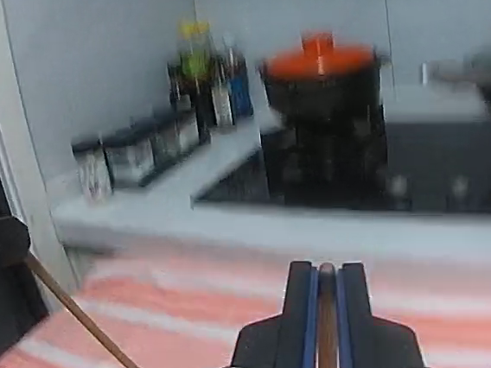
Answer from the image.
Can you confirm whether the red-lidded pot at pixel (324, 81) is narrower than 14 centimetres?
Nope
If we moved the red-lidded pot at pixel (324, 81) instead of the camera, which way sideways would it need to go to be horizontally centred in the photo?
Left
